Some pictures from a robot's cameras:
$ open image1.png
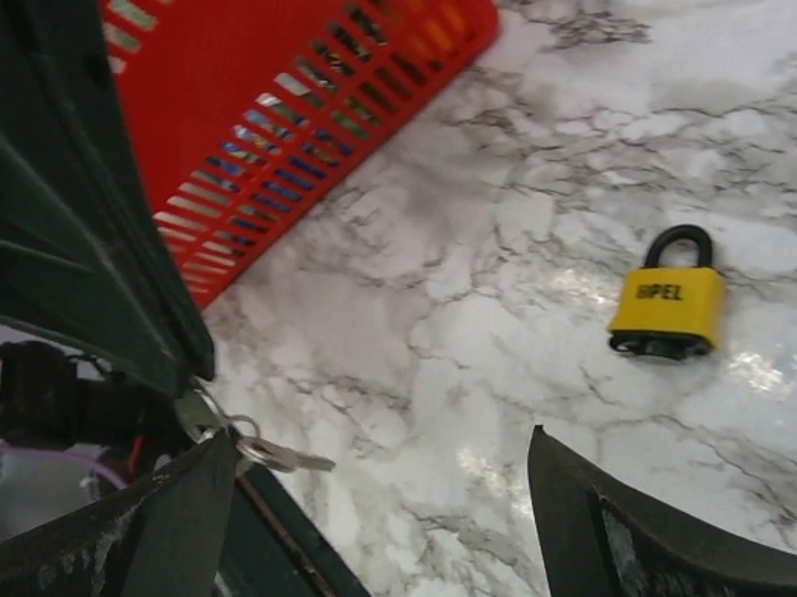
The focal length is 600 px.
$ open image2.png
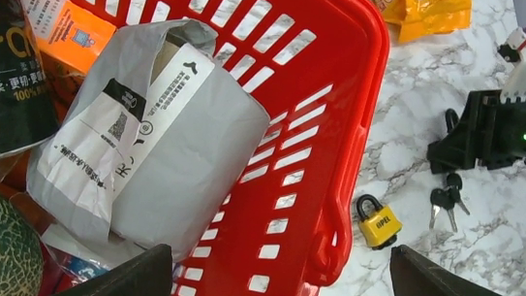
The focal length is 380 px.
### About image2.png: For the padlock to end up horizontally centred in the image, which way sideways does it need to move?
left

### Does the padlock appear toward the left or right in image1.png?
right

